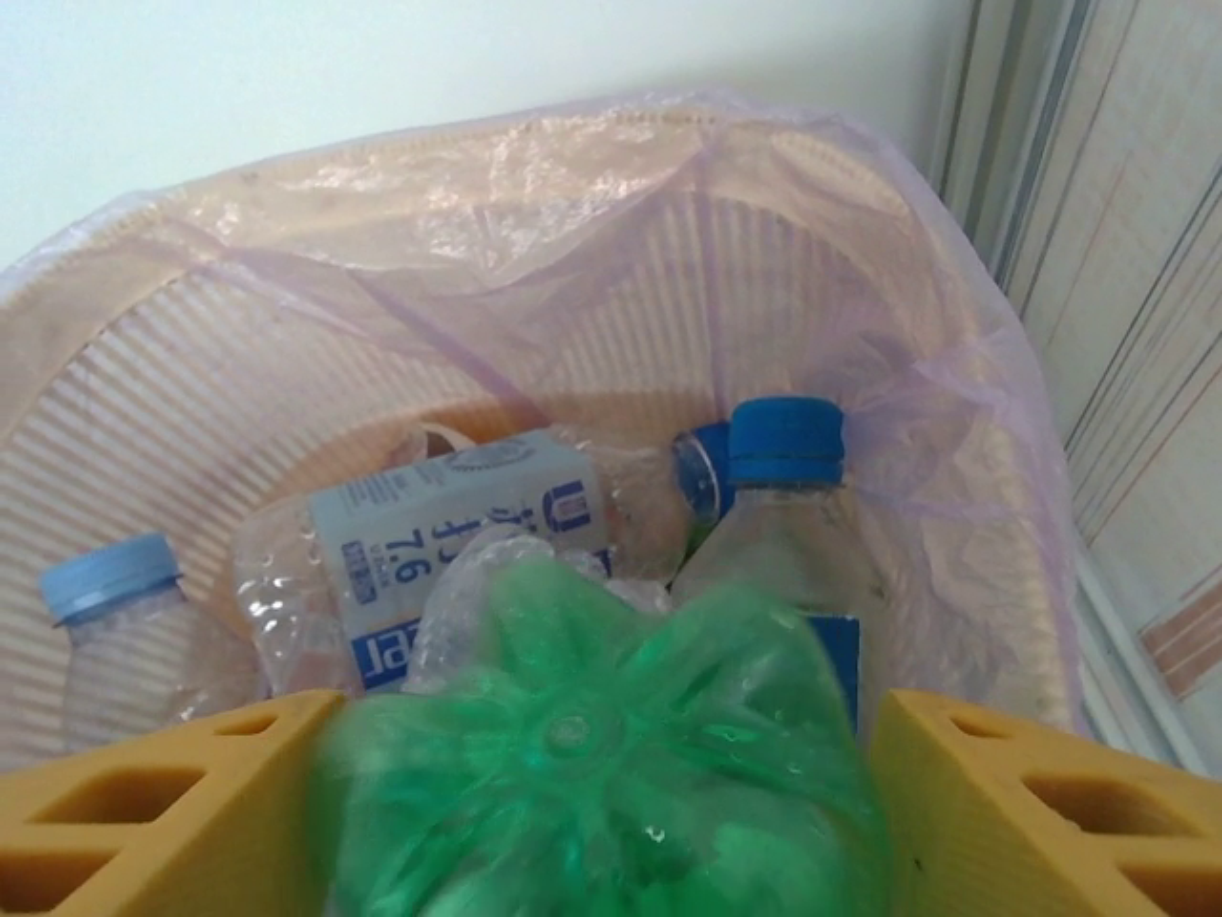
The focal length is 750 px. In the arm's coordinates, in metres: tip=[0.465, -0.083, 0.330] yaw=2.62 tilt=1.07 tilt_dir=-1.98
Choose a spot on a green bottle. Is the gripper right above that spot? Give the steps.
Green bottle: pixel (621, 763)
Spot straight below the gripper: (611, 725)
Gap right in the image: about 0.003 m
Gap up in the image: about -0.007 m
Image right, in the arm's axes = (cos(yaw), sin(yaw)) = (cos(2.62), sin(2.62)) = (-0.867, 0.498)
Image up, in the arm's axes = (-sin(yaw), cos(yaw)) = (-0.498, -0.867)
Move = gap right * image right + gap up * image up = 0.003 * (-0.867, 0.498) + (-0.007) * (-0.498, -0.867) = (0.001, 0.008) m
New position = tip + move = (0.465, -0.083) + (0.001, 0.008) = (0.466, -0.075) m
Length of the move = sqrt(0.001^2 + 0.008^2) = 0.008 m
Lined up (within 0.02 m)? 0.008 < 0.02, so yes
